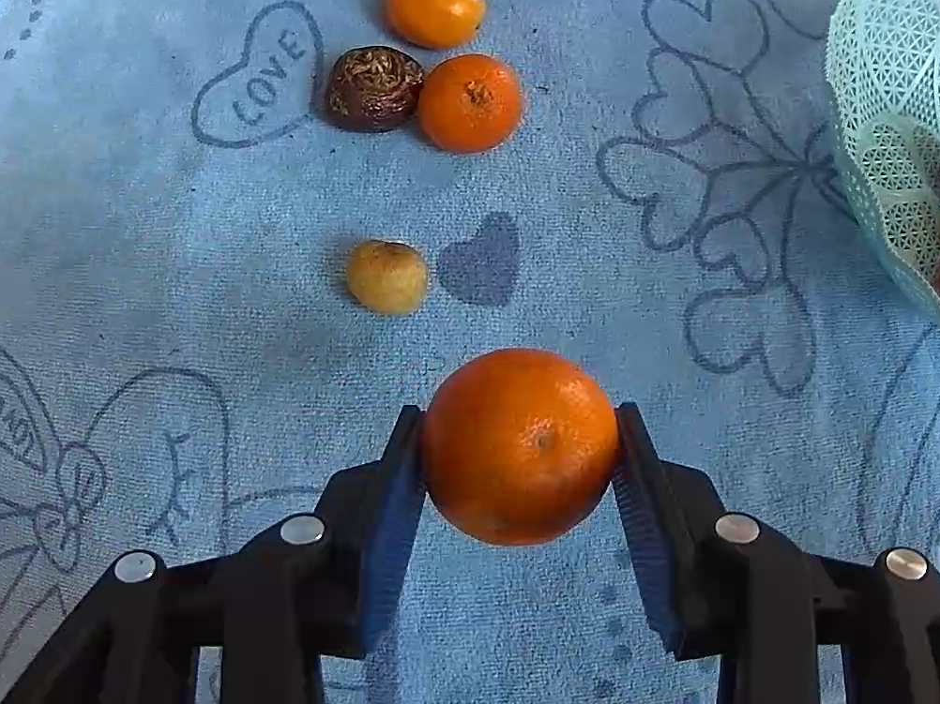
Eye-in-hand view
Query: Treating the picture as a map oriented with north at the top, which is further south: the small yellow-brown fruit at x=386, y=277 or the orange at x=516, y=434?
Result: The orange.
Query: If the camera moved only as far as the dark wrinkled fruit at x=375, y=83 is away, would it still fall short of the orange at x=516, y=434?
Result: No.
